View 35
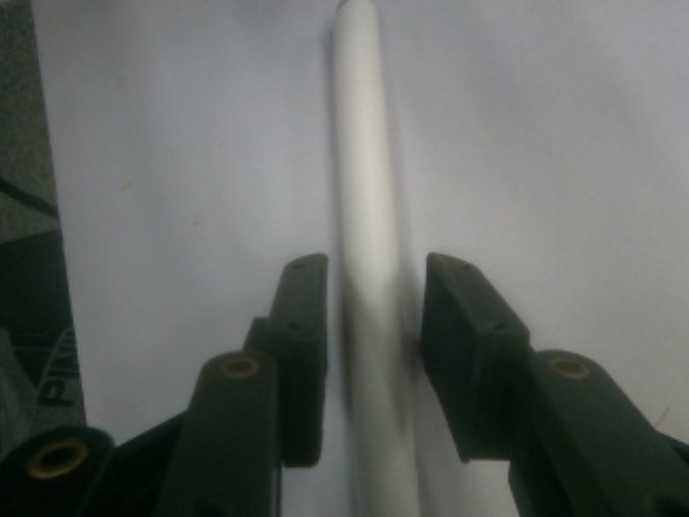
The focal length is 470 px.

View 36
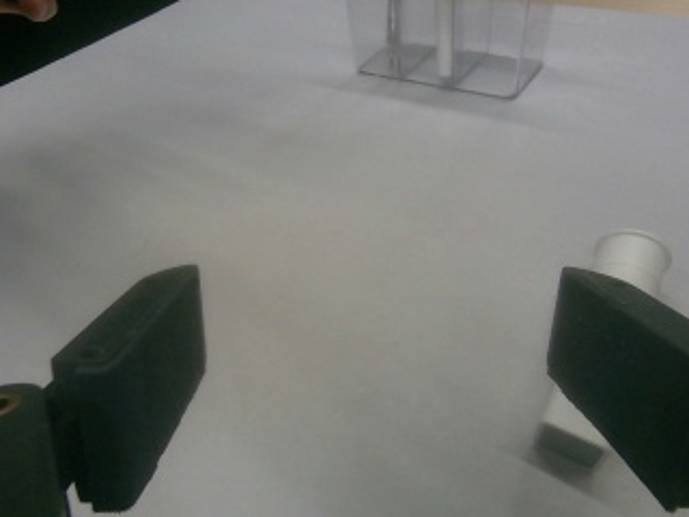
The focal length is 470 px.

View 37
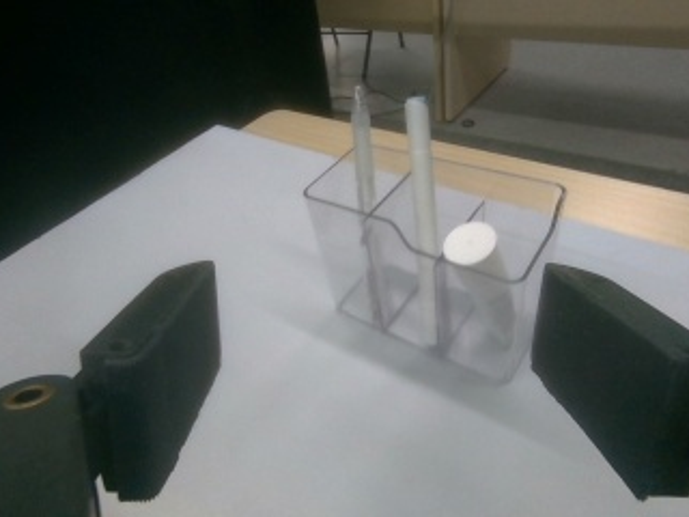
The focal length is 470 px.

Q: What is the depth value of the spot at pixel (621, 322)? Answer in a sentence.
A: The spot at pixel (621, 322) has a depth from the camera of 76 mm.
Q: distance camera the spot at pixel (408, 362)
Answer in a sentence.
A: The estimated depth of the spot at pixel (408, 362) from the camera is 294 mm.
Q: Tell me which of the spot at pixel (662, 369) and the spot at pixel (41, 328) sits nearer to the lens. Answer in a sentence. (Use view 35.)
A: In the comparison between the spot at pixel (662, 369) and the spot at pixel (41, 328), the closer to the camera is the spot at pixel (662, 369).
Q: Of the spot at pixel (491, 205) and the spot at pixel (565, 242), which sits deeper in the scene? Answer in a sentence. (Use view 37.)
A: From the camera's viewpoint, the farther of the spot at pixel (491, 205) and the spot at pixel (565, 242) is the spot at pixel (565, 242).
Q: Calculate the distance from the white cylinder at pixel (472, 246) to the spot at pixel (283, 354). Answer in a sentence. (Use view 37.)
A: The distance separating the white cylinder at pixel (472, 246) and the spot at pixel (283, 354) is roughly 150 mm.
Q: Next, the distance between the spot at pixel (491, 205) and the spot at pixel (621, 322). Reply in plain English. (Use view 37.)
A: Straight-line distance, the spot at pixel (491, 205) to the spot at pixel (621, 322): 196 mm.
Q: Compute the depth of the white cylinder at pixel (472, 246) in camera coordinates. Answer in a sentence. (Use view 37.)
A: Seen from the camera, the white cylinder at pixel (472, 246) lies at a depth of 232 mm.
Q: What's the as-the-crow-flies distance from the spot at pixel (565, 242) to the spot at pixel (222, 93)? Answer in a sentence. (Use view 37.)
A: The distance separating the spot at pixel (565, 242) and the spot at pixel (222, 93) is roughly 1002 mm.
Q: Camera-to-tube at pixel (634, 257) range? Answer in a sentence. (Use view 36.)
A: The camera is separated from the tube at pixel (634, 257) by 175 mm.
